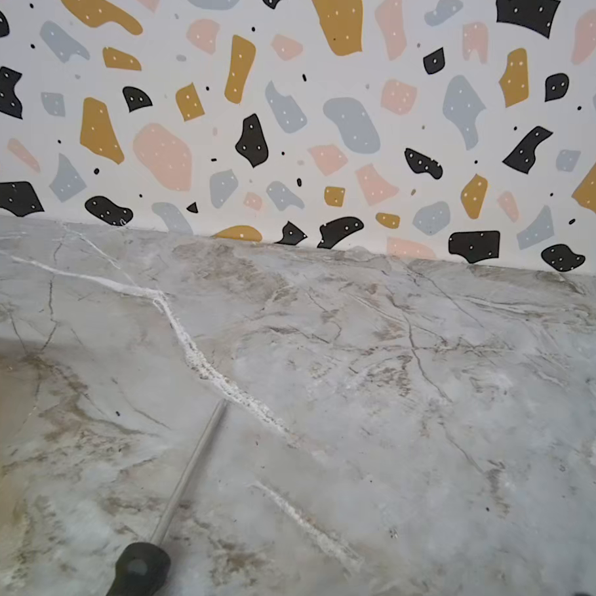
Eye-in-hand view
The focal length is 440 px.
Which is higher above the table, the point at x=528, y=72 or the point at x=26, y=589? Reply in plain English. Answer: The point at x=528, y=72 is higher.
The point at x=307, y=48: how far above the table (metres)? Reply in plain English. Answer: Its height is 0.155 m.
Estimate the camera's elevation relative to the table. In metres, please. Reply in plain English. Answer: The camera is at 0.194 m.
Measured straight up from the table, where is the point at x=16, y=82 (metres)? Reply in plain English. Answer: It's 0.105 m up.
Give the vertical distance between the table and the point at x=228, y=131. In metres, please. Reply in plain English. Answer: It's 0.084 m up.
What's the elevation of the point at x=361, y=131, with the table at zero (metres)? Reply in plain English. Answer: Its height is 0.096 m.
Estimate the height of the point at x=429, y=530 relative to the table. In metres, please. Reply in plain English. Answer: Its height is 0.000 m.
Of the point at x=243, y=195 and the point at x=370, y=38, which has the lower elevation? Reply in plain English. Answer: It's the point at x=243, y=195.
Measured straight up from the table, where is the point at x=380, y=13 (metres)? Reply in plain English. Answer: Its height is 0.183 m.
